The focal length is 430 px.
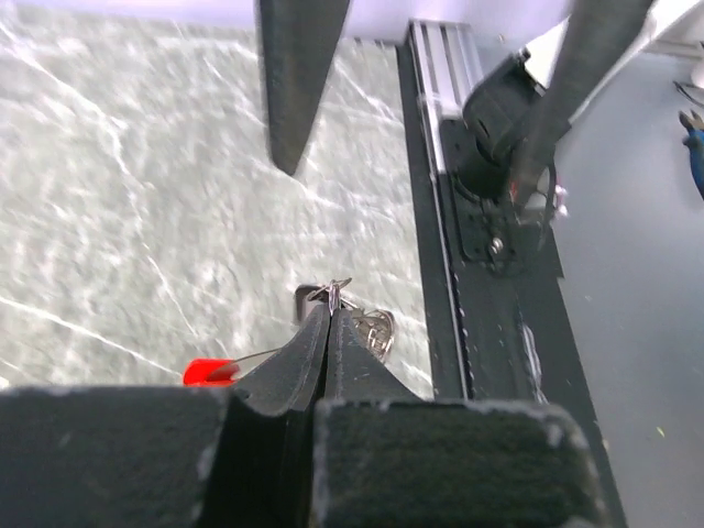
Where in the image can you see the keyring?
(337, 290)

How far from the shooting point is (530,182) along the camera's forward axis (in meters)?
0.101

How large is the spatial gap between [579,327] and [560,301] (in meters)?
0.031

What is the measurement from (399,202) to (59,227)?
33.9cm

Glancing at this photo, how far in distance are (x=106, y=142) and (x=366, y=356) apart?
18.47 inches

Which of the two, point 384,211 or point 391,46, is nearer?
point 384,211

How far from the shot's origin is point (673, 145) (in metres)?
0.586

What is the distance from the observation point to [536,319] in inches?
16.98

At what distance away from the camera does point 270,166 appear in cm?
47.2

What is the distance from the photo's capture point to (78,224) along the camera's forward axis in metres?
0.408

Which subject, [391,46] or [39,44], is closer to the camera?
[39,44]

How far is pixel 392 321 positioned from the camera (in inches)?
16.10

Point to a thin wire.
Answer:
(256, 354)

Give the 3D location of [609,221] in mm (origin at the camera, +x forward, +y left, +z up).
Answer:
(506, -307, 53)

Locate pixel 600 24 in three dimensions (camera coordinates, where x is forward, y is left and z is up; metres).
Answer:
(0.082, -0.048, 0.046)

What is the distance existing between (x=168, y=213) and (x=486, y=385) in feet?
1.143

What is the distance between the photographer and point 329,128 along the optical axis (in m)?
0.510

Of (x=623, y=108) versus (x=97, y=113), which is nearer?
(x=97, y=113)

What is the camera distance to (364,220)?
1.506ft
